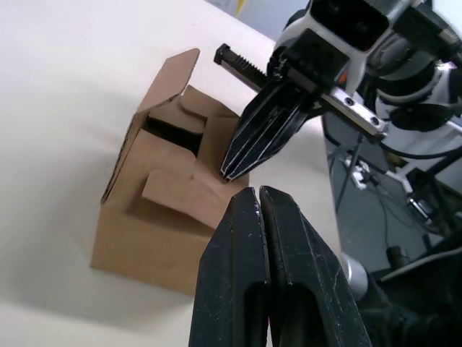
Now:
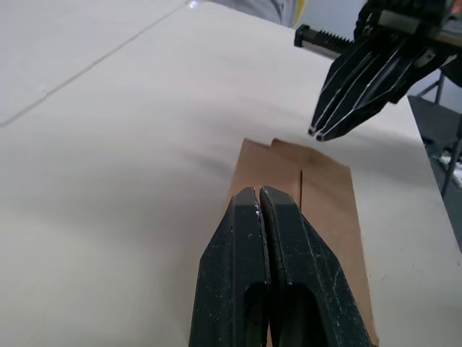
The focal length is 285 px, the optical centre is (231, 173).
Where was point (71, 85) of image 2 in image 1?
out of view
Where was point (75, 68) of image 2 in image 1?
out of view
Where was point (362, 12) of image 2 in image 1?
moved
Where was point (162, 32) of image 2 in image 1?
out of view
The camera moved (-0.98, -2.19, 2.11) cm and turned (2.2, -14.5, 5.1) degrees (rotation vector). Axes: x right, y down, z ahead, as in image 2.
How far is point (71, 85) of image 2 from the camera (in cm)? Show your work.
Match in image 1: out of view, so can't triangulate
Depth ≈ 26.8 cm
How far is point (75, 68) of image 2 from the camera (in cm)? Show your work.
Match in image 1: out of view, so can't triangulate
Depth ≈ 28.9 cm
